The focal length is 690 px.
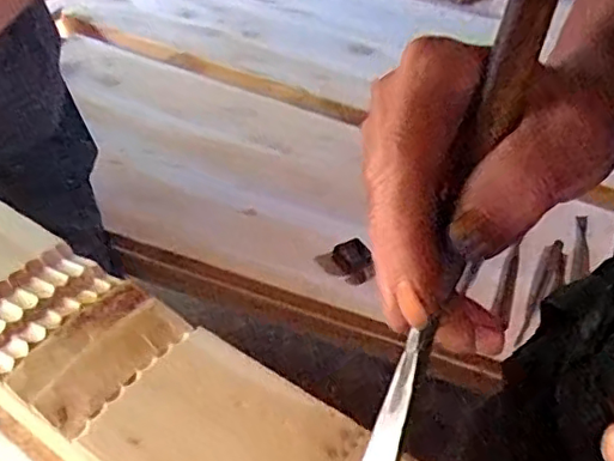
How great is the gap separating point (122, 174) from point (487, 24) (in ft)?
5.205

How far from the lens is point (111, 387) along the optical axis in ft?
0.917

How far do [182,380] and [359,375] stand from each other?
0.699m

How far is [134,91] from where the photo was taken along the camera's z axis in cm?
139.8

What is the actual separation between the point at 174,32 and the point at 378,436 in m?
1.651

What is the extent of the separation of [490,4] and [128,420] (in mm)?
2391

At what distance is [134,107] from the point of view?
133.9 cm

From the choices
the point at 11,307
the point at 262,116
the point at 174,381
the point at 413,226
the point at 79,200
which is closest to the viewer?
the point at 413,226

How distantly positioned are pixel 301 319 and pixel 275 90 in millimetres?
702

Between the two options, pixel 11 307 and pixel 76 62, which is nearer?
pixel 11 307

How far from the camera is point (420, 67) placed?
0.766ft

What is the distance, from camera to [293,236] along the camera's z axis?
3.732 feet

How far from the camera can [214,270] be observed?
1.083 metres

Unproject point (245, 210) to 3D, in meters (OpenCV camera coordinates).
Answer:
(-0.103, -0.034, 1.178)

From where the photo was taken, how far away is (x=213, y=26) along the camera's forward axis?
179.3 centimetres

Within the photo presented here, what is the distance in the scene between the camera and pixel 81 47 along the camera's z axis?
5.177ft

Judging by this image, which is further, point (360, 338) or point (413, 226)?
point (360, 338)

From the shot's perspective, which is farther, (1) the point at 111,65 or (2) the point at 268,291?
(1) the point at 111,65

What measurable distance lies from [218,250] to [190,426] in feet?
2.821

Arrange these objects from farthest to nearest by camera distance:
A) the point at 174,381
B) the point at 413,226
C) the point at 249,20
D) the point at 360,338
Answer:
the point at 249,20 → the point at 360,338 → the point at 174,381 → the point at 413,226

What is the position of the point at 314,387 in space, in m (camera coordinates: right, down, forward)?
(0.010, 0.218, 0.956)

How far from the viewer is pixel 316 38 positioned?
75.28 inches

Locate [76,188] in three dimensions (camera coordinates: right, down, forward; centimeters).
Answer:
(-36.4, -6.6, 110.1)
